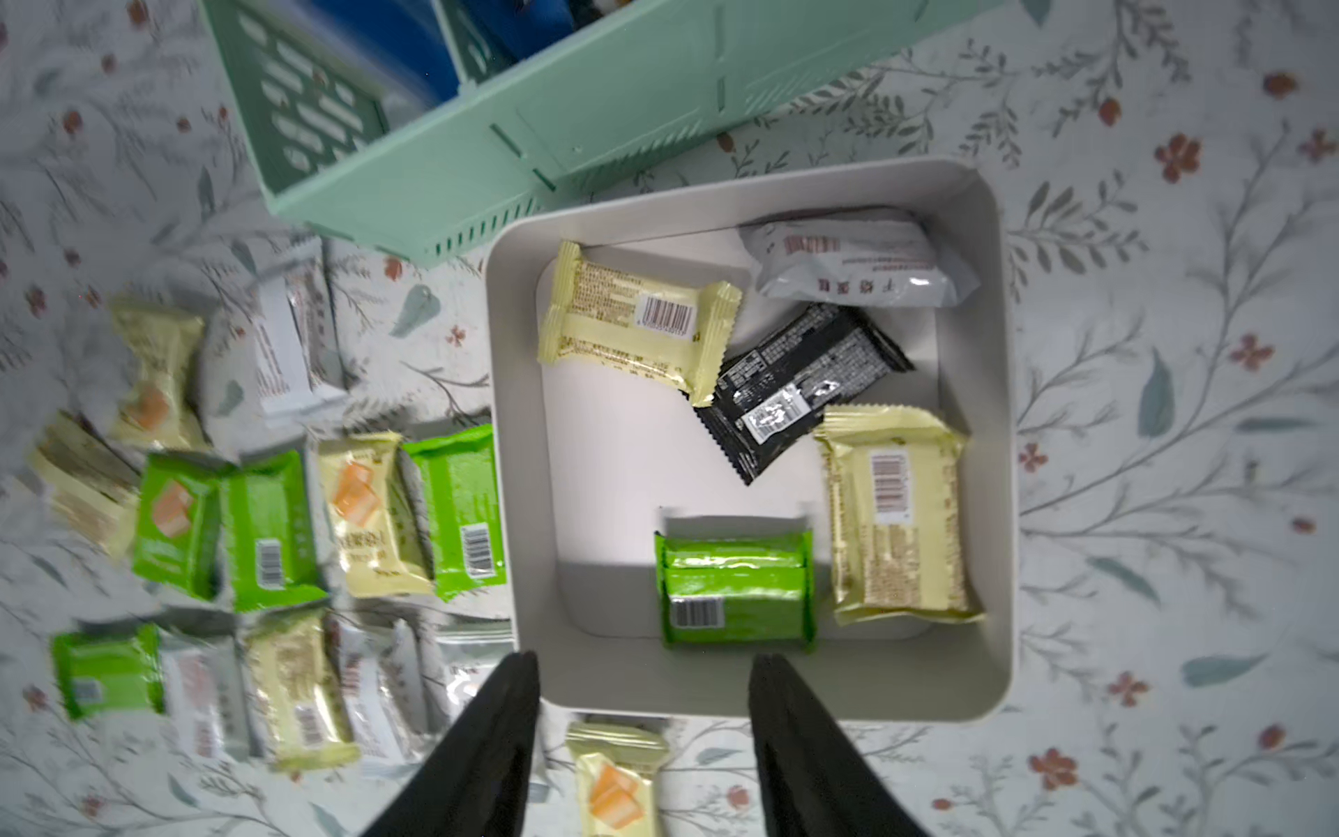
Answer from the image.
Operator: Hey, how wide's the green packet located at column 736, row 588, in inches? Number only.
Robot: 1.7
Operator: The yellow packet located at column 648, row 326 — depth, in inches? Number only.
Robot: 8.4
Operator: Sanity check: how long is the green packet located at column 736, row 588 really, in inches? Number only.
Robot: 2.8
